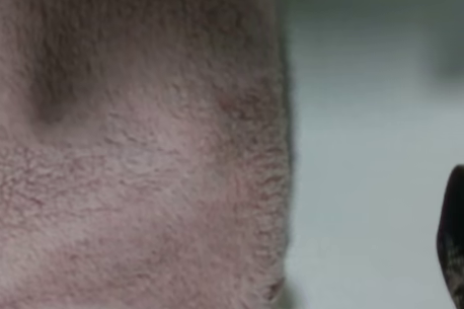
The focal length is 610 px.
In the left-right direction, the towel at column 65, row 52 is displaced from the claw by 3 centimetres left.
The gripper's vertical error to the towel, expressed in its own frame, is 2 centimetres up.
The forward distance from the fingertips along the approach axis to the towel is 4 centimetres.
